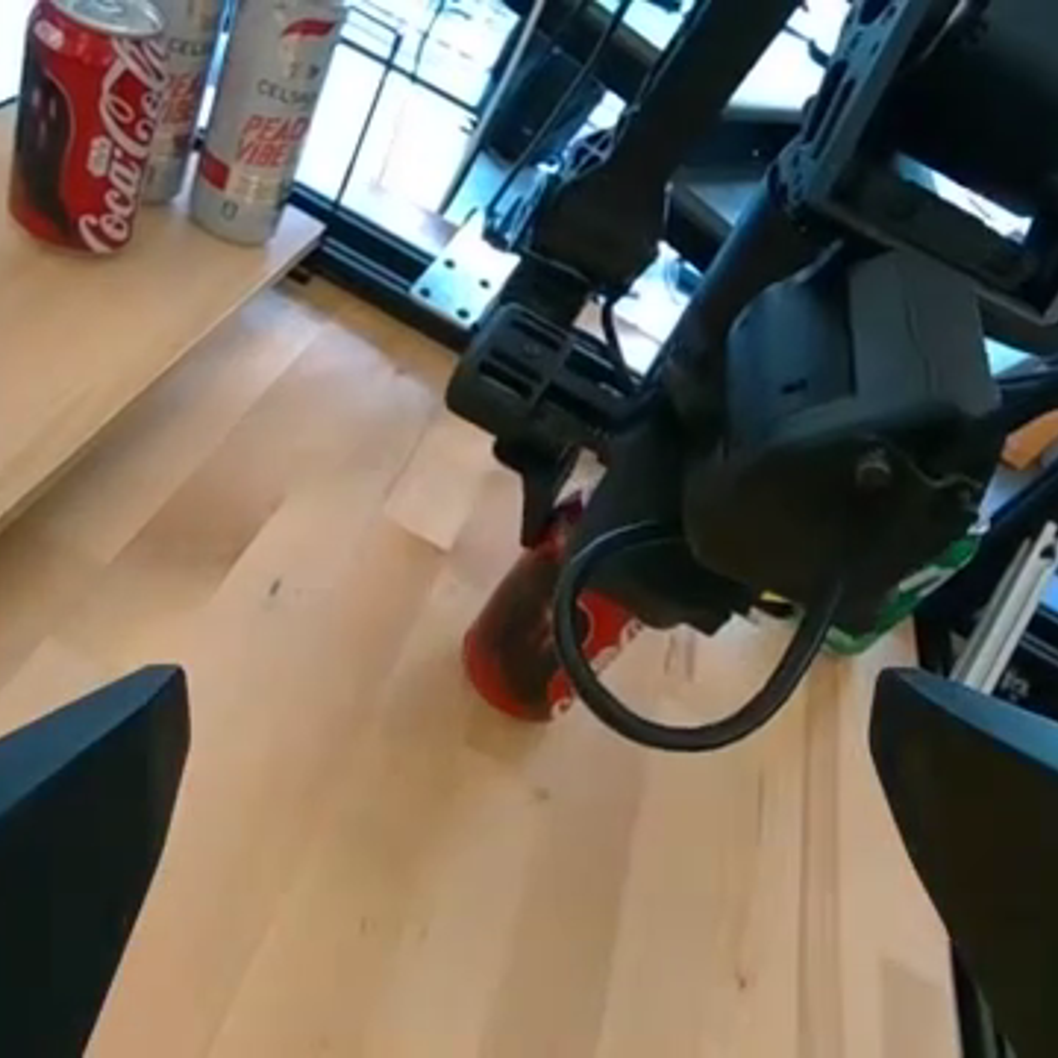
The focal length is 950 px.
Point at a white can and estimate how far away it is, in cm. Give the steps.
Position in the image: (283, 42)
Edges: (218, 99), (308, 127)
Span in the image = √((308 − 218)² + (127 − 99)²) = 94 px
Physical span ≈ 5.1 cm
Distance = focal length × physical span / span in the image = 950 × 5.1 / 94 = 51.5 cm
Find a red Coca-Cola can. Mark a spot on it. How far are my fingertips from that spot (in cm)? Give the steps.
Where the fingertips would meet: pixel (525, 705), depth ≈ 11.0 cm
Red Coca-Cola can: pixel (107, 54), depth ≈ 43.8 cm
Forward = object depth − fingertip depth = 43.8 − 11.0 = 32.8 cm
Right of the fingertips ≈ -16.3 cm
Down from the fingertips ≈ -24.4 cm
Straight-line distance = √(forward² + right² + down²) = √(32.8² + (-16.3)² + (-24.4)²) = 44.0 cm
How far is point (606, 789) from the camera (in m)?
0.475
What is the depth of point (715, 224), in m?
0.900
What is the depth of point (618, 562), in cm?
31.8
